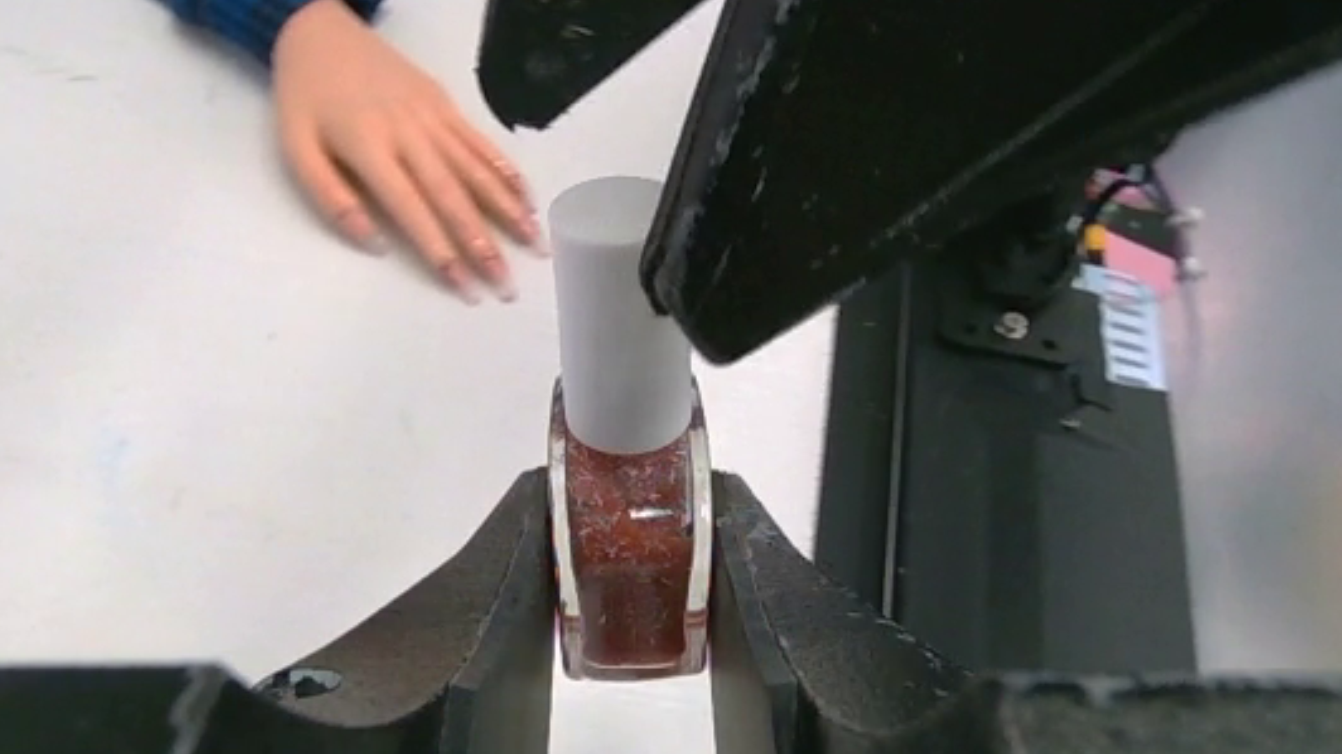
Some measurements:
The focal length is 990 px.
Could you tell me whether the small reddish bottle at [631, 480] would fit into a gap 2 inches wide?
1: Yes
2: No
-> 1
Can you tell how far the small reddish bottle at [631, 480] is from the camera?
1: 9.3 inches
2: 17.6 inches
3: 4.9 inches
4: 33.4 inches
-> 3
